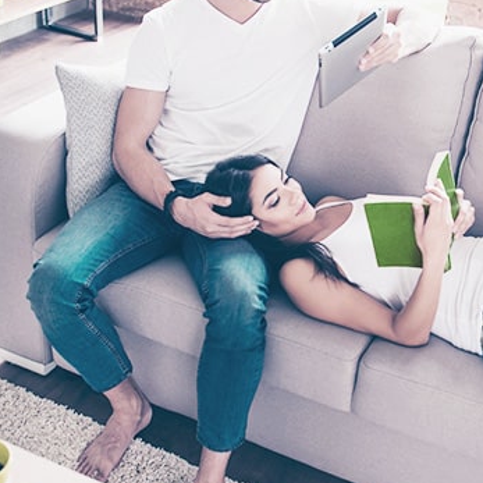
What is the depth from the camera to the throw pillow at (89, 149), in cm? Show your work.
Edges: (73, 64), (73, 216)
True size parallel to the image plane ≈ 35.0 cm
Size in pixels = 216 − 64 = 152 px
Focal length ≈ 900 px
Distance = focal length × true size / size in pixels = 900 × 35.0 / 152 = 207.2 cm
